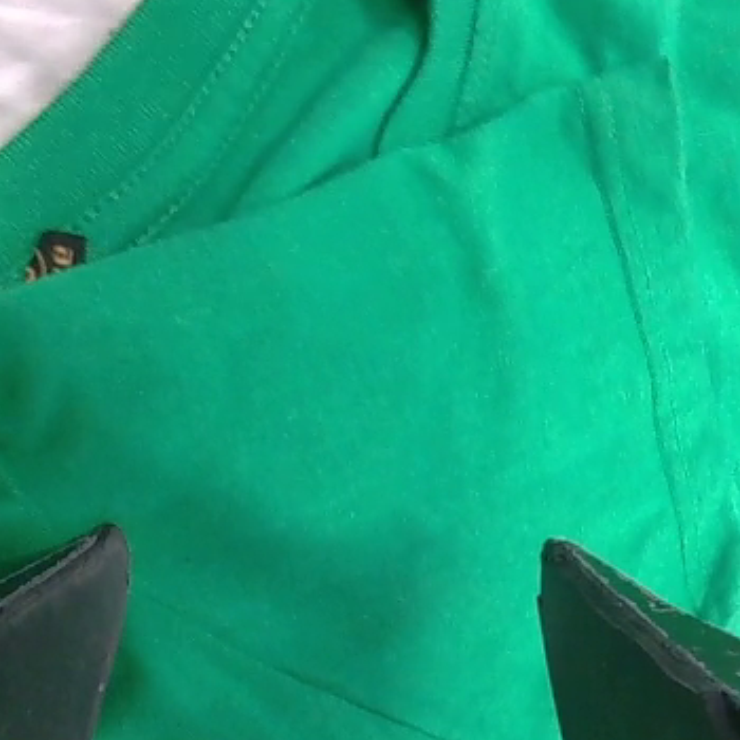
(1) Dragging the green t-shirt at pixel (497, 248) to the left in the image: toward the centre or away from the centre?
Solution: toward the centre
(2) Is there more horizontal room between the green t-shirt at pixel (497, 248) and the right edge of the photo than between it and the left edge?
Solution: no
